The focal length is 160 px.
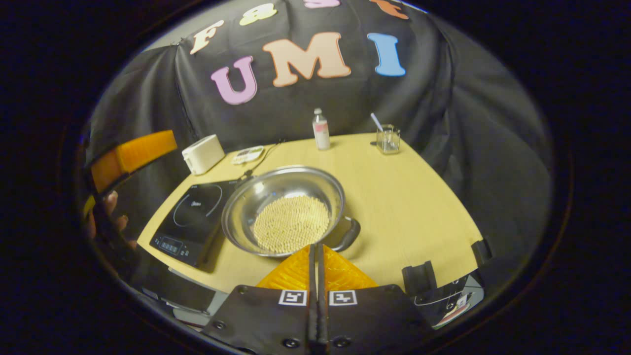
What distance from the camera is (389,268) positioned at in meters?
0.210

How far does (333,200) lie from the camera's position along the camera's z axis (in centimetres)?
33.7

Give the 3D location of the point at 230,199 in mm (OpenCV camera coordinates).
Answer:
(-183, 43, 307)

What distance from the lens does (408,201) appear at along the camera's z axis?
13.07 inches

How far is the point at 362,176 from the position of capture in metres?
0.449

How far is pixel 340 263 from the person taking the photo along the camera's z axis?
10.7 cm

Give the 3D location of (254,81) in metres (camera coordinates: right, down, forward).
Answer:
(-0.303, -0.560, 0.588)

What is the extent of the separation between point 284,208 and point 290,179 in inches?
3.51

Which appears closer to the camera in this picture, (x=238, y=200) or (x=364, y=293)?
(x=364, y=293)

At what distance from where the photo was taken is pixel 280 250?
27.5 cm

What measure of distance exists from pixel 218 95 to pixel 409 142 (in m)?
1.095

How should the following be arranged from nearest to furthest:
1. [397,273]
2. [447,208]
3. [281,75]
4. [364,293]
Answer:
[364,293]
[397,273]
[447,208]
[281,75]

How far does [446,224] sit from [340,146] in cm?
52.1

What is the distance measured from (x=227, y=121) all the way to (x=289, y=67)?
46.6cm

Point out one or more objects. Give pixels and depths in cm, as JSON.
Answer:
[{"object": "steel pot", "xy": [283, 209], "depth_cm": 37.5}, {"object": "black induction cooktop", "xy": [194, 214], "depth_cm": 32.9}]

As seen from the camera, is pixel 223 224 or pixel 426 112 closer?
pixel 223 224

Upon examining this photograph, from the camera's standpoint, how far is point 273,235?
30.8cm

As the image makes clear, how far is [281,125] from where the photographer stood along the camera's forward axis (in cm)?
75.3
